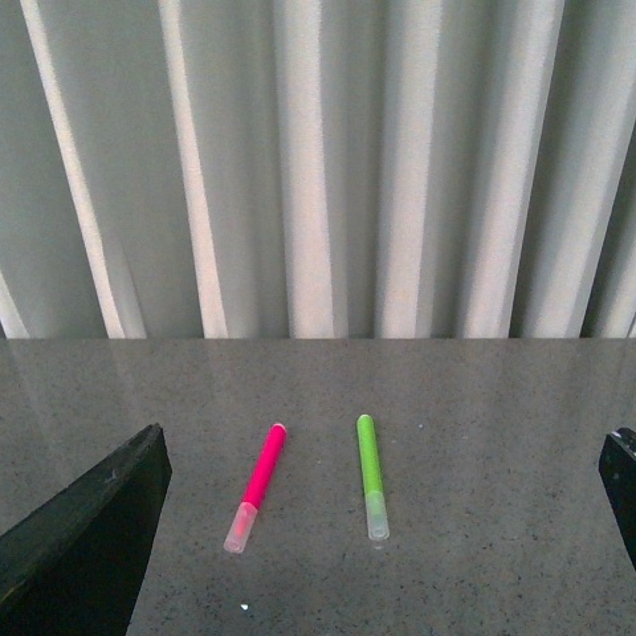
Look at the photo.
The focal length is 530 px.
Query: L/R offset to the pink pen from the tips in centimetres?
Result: 8 to the left
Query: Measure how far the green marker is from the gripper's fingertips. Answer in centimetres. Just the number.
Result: 35
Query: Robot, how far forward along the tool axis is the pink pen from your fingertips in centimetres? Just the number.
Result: 19
